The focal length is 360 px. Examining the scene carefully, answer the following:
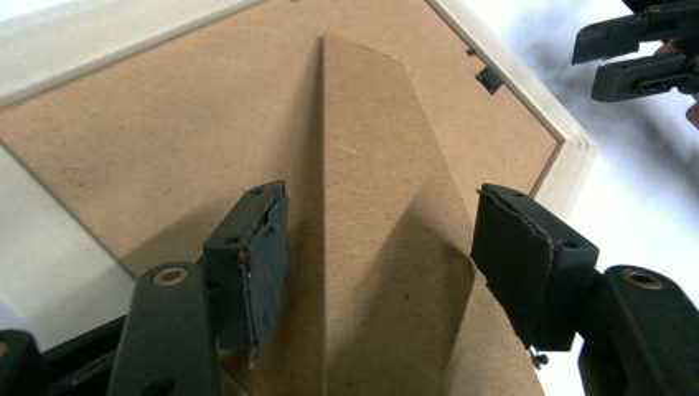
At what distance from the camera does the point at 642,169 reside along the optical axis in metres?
0.27

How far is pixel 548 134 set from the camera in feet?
0.69

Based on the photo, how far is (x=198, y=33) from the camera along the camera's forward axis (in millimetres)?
141

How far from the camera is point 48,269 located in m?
0.10

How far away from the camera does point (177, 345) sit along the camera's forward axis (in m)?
0.05

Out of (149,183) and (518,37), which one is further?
(518,37)

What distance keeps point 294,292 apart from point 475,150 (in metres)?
0.13

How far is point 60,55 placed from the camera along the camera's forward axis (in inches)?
4.48

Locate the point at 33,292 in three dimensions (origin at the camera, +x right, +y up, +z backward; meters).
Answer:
(-0.082, -0.024, -0.092)

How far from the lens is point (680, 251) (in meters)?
0.25

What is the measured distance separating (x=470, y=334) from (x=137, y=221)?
99mm

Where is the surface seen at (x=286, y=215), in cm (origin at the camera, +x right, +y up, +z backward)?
(-1.7, -0.4, -9.4)

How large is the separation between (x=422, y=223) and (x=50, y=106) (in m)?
0.12

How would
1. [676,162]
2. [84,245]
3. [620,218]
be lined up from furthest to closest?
[676,162] > [620,218] > [84,245]

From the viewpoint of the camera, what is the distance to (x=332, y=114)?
0.12m

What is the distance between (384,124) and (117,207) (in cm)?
8.9

